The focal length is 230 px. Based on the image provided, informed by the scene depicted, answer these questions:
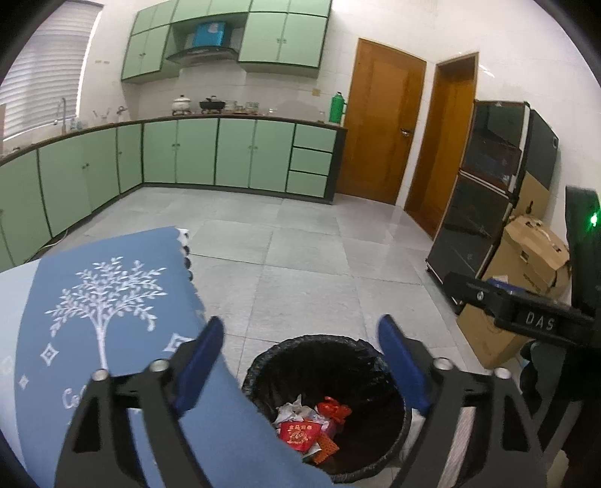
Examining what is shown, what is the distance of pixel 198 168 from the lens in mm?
1997

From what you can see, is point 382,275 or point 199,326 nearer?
point 199,326

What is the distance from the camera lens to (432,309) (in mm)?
1079

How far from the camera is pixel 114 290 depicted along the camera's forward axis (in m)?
0.24

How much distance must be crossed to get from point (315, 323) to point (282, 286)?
0.846 feet

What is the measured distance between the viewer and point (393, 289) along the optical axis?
3.895 feet

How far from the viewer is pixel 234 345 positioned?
29.98 inches

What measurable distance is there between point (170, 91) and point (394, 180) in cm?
298.1

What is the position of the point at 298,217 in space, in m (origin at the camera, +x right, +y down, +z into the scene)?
(-0.022, -0.306, 1.813)

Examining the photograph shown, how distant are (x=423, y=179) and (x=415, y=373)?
2825 millimetres

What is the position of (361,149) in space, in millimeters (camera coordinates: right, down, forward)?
(690, -1204, 2361)

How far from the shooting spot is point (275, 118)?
176.8cm

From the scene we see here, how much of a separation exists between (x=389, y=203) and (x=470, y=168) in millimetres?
1722

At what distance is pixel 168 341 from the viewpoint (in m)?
0.20

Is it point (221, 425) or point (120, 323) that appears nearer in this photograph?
point (221, 425)

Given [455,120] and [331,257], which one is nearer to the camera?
[331,257]

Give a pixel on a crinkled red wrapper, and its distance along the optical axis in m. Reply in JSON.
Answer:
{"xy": [334, 409], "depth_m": 0.502}

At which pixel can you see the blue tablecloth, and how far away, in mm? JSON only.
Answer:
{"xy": [113, 300], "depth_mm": 222}

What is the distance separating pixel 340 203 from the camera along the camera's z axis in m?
2.29
